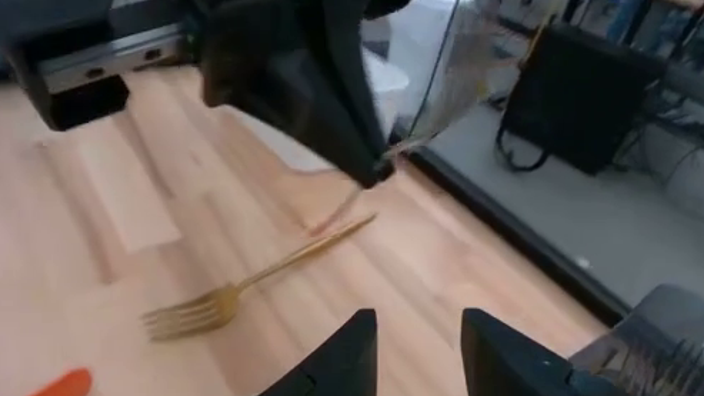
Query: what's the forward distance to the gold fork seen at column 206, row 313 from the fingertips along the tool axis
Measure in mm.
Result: 173 millimetres.
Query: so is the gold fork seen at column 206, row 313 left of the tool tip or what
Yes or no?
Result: Yes.
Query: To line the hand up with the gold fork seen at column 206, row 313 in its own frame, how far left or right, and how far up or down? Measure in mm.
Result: 127 millimetres left; 93 millimetres down.
